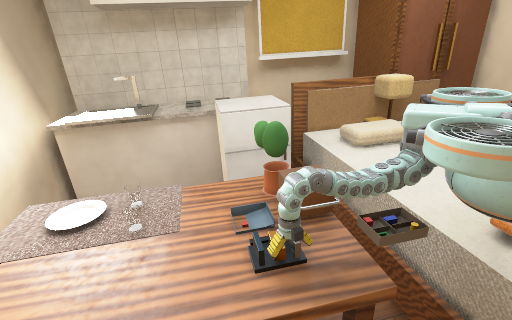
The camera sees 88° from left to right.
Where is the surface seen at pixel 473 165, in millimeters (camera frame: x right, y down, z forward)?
(430, 11, 528)

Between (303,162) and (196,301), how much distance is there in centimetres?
213.3

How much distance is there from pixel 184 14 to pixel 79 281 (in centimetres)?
279.8

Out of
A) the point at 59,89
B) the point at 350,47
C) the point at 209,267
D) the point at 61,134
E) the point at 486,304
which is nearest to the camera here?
the point at 209,267

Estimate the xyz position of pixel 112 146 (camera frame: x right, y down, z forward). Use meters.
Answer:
(-1.373, -0.129, 2.554)

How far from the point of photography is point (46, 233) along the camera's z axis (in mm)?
1125

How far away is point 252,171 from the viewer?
2.222 metres

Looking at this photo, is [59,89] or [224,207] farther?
[59,89]

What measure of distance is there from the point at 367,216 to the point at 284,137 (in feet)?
1.600

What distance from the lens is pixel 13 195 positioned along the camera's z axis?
1948 mm

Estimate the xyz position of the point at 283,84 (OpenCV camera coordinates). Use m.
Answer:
(0.359, -0.987, 3.488)

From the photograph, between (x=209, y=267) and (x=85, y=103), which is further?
(x=85, y=103)

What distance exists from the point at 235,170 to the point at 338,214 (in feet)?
2.898

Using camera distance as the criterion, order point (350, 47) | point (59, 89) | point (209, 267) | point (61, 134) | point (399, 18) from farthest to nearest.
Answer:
point (350, 47) > point (59, 89) > point (399, 18) > point (61, 134) > point (209, 267)

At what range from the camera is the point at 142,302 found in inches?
31.07

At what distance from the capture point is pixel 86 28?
8.928ft

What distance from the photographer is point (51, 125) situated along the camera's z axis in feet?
7.709

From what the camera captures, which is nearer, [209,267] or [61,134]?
[209,267]

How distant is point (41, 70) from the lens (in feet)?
8.277

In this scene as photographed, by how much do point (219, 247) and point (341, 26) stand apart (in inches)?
126.14

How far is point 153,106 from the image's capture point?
112.56 inches

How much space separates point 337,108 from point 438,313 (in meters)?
1.987

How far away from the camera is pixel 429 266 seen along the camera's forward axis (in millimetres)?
1345
